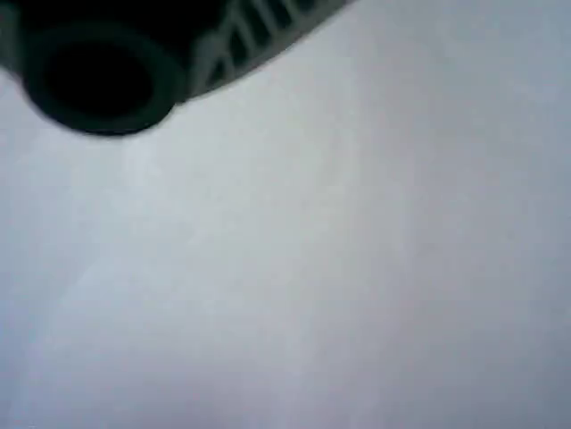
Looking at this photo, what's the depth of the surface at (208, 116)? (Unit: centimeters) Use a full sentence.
Looking through the camera, the surface at (208, 116) is about 19.5 cm away.
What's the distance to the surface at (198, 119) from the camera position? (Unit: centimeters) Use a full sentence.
The surface at (198, 119) appears at a camera distance of 19.5 cm.
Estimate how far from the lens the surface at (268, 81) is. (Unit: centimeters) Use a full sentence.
The surface at (268, 81) sits 18.8 cm from the camera.
